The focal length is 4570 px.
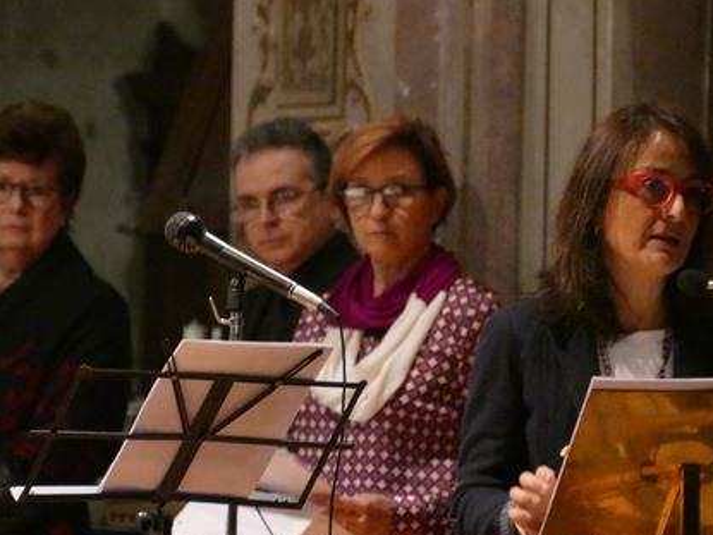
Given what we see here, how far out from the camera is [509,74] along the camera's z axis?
11654mm

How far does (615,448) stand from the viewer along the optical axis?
732cm

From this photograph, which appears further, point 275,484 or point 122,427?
point 122,427

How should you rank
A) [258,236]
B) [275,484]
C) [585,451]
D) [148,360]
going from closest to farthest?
[585,451] < [275,484] < [258,236] < [148,360]

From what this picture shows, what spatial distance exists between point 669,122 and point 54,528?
304cm

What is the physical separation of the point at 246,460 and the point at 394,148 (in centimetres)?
207

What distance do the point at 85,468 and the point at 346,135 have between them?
3.84ft

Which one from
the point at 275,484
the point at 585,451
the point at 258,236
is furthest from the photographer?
the point at 258,236

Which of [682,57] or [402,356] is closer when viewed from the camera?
[402,356]

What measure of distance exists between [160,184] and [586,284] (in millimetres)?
10026

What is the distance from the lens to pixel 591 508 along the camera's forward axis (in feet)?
24.3

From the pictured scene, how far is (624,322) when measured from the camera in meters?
8.48

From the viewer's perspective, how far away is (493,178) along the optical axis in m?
11.6

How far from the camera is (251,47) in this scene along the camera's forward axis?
41.1 ft

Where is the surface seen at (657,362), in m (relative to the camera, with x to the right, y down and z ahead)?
(0.56, 0.17, 8.45)

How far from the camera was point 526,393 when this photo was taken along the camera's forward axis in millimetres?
8262

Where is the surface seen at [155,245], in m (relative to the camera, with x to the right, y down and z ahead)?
(-0.82, -0.09, 18.68)

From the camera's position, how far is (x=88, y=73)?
61.5 feet

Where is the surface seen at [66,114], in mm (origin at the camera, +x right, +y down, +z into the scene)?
(-754, -397, 11886)

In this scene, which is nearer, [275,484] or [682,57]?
[275,484]

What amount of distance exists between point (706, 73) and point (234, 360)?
402 cm

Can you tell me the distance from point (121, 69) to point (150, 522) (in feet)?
33.4

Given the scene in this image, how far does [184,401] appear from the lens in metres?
8.18
